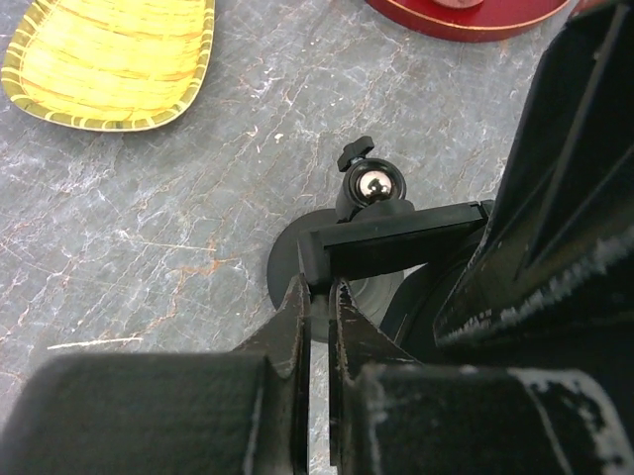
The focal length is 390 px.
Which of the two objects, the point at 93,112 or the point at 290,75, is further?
the point at 290,75

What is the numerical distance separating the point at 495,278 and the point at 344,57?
14.57 inches

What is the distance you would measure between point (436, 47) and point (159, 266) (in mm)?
356

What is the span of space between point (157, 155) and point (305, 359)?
0.324 meters

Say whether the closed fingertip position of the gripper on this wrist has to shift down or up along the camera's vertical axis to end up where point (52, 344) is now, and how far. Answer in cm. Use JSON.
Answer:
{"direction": "down", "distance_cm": 6.2}

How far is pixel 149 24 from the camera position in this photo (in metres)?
0.377

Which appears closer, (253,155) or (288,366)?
(288,366)

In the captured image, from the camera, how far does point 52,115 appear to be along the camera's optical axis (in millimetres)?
315

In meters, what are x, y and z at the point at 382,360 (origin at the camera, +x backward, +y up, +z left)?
(-0.075, -0.024, -0.012)

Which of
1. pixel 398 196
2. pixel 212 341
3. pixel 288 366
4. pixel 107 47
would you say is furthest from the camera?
pixel 107 47

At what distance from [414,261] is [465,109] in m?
0.295

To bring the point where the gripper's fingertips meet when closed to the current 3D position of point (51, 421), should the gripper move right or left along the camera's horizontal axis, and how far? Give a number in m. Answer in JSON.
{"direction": "left", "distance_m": 0.020}

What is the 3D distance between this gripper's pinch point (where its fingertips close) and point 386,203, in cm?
4.2

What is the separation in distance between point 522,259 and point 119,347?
0.304 m

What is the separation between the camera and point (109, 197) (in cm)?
33.2

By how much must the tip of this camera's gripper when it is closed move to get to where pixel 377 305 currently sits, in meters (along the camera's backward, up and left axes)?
(-0.161, -0.035, -0.046)

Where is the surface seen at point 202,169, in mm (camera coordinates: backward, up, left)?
(-347, 62, 108)

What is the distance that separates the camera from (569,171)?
69 mm

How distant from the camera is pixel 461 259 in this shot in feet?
0.499

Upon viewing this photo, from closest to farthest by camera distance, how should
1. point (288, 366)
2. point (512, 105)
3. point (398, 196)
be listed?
1. point (288, 366)
2. point (398, 196)
3. point (512, 105)

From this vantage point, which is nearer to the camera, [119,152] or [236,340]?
[236,340]

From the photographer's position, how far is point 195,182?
0.343 m

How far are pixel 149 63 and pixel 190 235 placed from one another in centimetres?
17.8

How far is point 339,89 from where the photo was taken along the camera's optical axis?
0.386 m

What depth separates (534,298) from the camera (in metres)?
0.066

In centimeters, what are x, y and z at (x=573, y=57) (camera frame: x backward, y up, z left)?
(-8.1, 3.8, -5.3)

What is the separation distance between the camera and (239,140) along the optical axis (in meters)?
0.360
